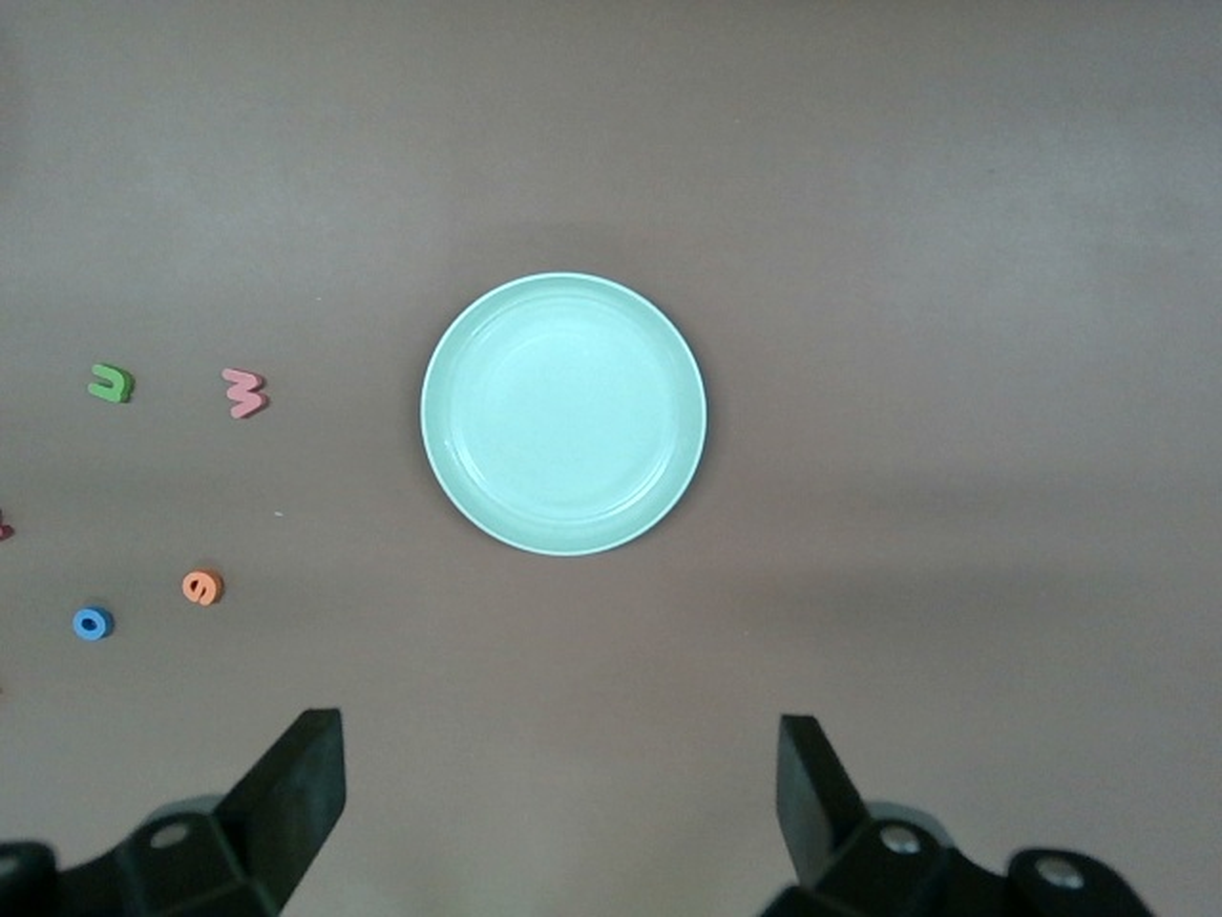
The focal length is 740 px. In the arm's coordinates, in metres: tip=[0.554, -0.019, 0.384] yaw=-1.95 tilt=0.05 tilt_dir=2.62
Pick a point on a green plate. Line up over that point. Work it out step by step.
Green plate: pixel (566, 413)
Where the gripper would land: (599, 459)
Offset right in the image ≈ -0.023 m
Offset up in the image ≈ 0.034 m
Image right, in the arm's axes = (cos(yaw), sin(yaw)) = (cos(-1.95), sin(-1.95)) = (-0.370, -0.929)
Image up, in the arm's axes = (-sin(yaw), cos(yaw)) = (0.929, -0.370)
Move = offset right × image right + offset up × image up = -0.023 × (-0.370, -0.929) + 0.034 × (0.929, -0.370) = (0.040, 0.009) m
New position = tip + move = (0.554, -0.019) + (0.040, 0.009) = (0.594, -0.010) m
Length of the move = √(0.040² + 0.009²) = 0.041 m
Lined up to begin with (within 0.02 m)? 0.041 ≥ 0.02, so no
